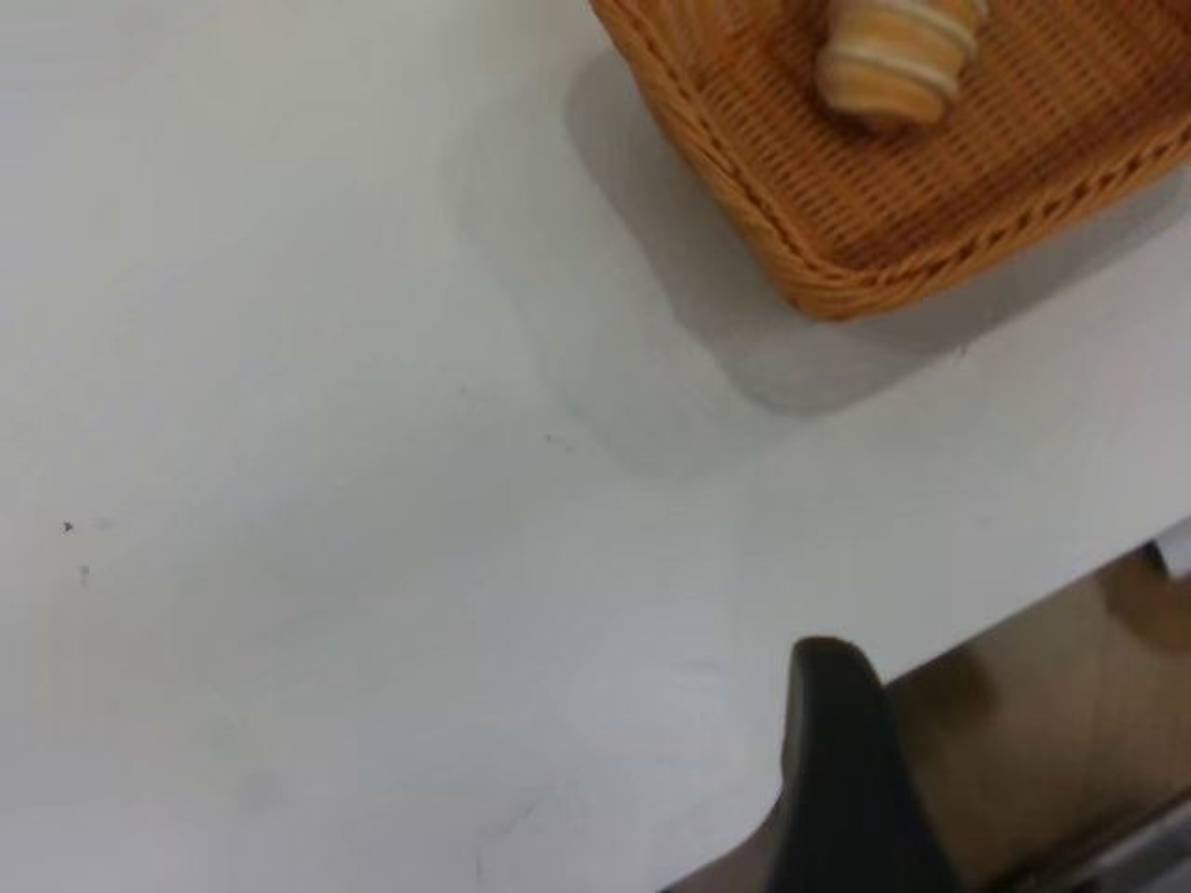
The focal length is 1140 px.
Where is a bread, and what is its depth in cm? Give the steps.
Pixel: (894, 66)
Edges: (817, 65), (964, 65)
Size in the image = 964 - 817 = 147 px
Physical size ≈ 5.9 cm
Distance = focal length * physical size / size in the image = 1140 * 5.9 / 147 = 45.8 cm
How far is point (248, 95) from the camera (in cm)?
52.2
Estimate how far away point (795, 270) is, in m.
0.381
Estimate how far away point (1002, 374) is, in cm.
46.4
